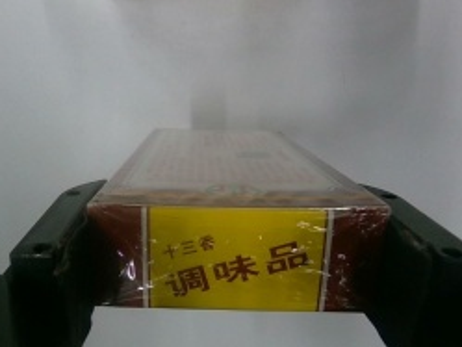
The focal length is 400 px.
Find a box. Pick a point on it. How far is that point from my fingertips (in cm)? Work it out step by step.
Where the fingertips would meet: pixel (216, 216), depth ≈ 11.2 cm
Box: pixel (236, 225), depth ≈ 7.7 cm
Forward = object depth - fingertip depth = 7.7 - 11.2 = -3.5 cm
Right of the fingertips ≈ 0.1 cm
Down from the fingertips ≈ 0.0 cm
Distance = √(forward² + right² + down²) = √((-3.5)² + 0.1² + 0.0²) = 3.5 cm
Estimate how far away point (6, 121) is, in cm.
24.6
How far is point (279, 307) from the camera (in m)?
0.08
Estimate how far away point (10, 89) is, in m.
0.24
